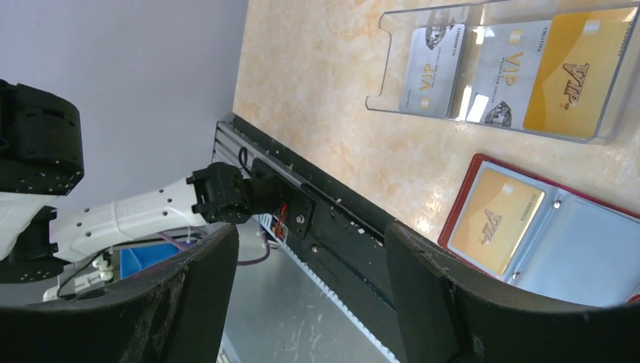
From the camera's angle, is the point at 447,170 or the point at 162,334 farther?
the point at 447,170

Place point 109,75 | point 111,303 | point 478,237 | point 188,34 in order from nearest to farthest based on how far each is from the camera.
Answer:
point 111,303
point 478,237
point 109,75
point 188,34

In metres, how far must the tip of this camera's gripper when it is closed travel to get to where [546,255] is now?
0.225

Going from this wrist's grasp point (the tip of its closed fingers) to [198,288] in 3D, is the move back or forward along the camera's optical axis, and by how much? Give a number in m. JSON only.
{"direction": "back", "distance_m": 0.052}

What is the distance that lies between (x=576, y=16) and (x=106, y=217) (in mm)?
549

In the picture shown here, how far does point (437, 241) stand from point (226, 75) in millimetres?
615

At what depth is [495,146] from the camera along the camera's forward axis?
11.89 inches

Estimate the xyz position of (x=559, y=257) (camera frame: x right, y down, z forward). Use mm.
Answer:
(191, 59, 258)

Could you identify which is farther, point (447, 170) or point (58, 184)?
point (447, 170)

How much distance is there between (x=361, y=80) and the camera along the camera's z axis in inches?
16.83

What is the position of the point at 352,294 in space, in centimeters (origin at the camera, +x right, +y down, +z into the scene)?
(4.4, 15.2, 44.8)

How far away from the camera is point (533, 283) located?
0.272 metres

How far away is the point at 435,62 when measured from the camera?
0.326 m

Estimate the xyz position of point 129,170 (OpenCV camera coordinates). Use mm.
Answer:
(-416, -29, 706)

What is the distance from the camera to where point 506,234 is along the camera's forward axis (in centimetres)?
28.8

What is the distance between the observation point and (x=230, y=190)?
480 mm

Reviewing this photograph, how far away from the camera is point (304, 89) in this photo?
0.522 metres

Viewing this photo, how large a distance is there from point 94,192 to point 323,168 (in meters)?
0.514

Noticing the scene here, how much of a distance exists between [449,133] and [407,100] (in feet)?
0.189

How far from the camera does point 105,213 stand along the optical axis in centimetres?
44.5

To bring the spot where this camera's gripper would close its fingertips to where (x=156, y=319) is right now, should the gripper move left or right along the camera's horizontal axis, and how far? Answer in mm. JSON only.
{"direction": "left", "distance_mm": 33}

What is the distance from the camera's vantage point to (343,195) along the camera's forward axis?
0.469 metres

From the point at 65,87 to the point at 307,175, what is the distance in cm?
46.8

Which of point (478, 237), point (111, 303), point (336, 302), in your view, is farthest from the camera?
point (336, 302)

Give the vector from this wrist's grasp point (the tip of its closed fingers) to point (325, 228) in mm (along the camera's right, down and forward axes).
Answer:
(12, 47, 343)

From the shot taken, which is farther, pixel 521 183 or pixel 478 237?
pixel 478 237

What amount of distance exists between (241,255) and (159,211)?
262mm
